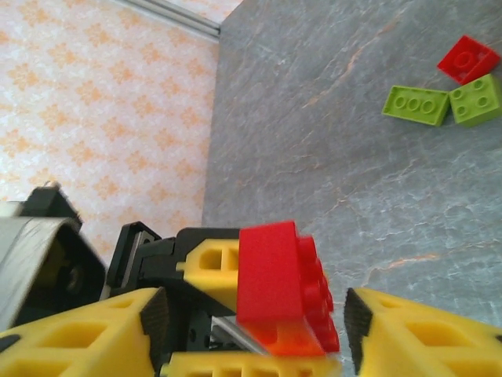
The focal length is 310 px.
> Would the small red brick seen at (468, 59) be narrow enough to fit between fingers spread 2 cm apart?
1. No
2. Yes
1
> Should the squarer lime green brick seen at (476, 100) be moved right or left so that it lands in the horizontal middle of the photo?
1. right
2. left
2
